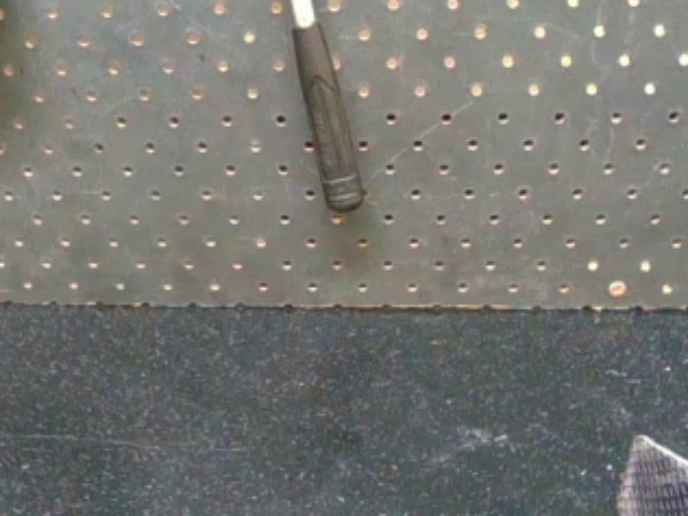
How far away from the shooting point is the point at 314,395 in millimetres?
325

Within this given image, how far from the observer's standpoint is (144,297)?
379 mm

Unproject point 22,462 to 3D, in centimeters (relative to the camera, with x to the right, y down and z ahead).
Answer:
(-13.4, 8.6, 29.2)

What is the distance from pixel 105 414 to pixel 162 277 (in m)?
0.08

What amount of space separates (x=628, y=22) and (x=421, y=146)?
10.2cm

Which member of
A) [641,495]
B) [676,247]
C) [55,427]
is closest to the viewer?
[641,495]

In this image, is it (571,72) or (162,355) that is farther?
(162,355)

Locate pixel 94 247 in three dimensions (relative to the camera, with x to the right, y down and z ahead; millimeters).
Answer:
(-131, -6, 365)

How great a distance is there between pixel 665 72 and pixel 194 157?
217 mm

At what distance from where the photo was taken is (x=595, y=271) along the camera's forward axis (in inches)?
14.42

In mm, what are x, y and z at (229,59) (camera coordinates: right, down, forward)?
(-52, -90, 319)

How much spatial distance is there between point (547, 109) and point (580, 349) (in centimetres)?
11.5

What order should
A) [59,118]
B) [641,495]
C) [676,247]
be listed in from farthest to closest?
[676,247] > [59,118] > [641,495]

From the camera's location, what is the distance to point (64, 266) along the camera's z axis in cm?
37.1

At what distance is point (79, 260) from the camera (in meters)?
0.37

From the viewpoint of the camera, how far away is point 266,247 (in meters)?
0.36

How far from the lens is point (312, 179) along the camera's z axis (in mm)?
347

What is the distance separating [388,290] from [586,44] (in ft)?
0.49

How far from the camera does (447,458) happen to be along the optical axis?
0.30 m

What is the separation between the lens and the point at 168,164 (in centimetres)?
34.4

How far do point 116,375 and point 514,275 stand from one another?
0.666ft

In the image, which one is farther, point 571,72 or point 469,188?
point 469,188
